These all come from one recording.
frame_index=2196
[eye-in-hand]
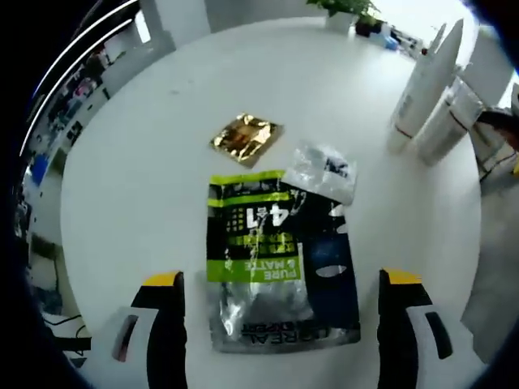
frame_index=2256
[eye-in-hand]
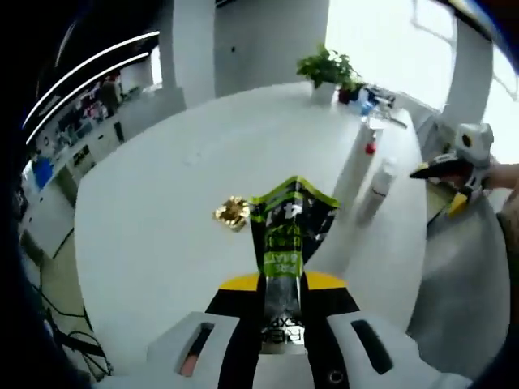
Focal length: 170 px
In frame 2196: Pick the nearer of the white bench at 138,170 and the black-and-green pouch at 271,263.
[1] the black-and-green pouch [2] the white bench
[1]
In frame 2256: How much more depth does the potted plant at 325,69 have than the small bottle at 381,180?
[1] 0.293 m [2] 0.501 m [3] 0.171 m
[2]
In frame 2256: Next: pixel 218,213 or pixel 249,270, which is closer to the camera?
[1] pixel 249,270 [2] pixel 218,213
[1]
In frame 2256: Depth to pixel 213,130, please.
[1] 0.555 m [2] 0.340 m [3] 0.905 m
[1]
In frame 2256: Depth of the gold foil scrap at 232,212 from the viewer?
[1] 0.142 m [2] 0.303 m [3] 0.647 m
[2]
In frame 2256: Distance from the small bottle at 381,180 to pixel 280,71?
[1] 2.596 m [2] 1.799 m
[1]
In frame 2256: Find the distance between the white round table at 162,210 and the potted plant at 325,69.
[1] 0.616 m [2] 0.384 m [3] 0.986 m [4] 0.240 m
[3]
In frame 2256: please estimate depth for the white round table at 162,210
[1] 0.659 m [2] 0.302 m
[2]
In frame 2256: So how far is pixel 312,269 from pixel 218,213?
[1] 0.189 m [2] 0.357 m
[1]
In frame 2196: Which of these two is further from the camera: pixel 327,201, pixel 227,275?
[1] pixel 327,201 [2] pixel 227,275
[1]
